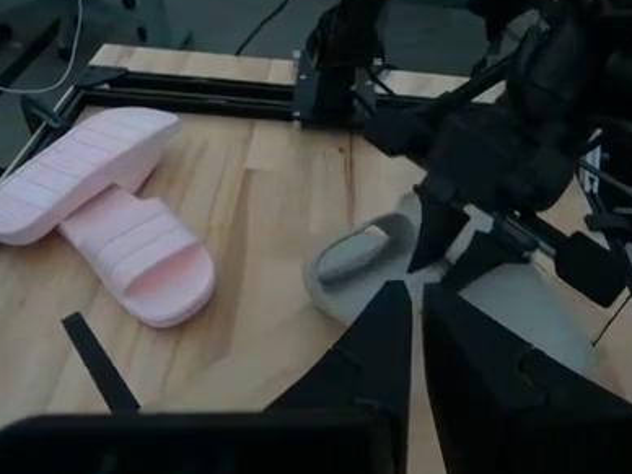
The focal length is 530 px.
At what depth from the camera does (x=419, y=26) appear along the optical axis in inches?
116.19

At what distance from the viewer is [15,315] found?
545mm

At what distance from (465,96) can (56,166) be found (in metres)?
0.539

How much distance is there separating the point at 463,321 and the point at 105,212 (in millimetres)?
572

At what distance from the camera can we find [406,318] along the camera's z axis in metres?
0.088

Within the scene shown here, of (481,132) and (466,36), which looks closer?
(481,132)

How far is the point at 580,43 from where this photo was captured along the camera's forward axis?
0.277m

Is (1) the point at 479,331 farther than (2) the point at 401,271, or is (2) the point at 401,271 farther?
(2) the point at 401,271

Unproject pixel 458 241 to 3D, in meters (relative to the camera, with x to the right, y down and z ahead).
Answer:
(0.097, 0.003, 0.352)

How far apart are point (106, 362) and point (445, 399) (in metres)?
0.482

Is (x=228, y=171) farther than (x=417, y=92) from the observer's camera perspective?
No

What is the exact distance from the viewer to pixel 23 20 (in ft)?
9.286

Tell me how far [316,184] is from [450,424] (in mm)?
629

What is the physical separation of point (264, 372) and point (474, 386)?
0.408 m

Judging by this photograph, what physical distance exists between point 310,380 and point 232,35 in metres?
3.031

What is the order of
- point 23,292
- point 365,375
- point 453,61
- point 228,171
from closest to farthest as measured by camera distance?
point 365,375
point 23,292
point 228,171
point 453,61

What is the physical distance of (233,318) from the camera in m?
0.551

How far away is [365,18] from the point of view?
2.082ft

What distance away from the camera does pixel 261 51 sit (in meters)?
2.737

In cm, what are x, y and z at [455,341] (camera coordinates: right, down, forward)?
(2.1, 1.6, 7.8)

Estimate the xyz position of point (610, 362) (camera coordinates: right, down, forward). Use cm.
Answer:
(30.7, 13.2, 52.5)

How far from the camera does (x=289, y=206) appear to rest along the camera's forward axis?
0.674 meters

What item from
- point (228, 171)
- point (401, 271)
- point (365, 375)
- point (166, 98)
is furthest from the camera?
point (166, 98)
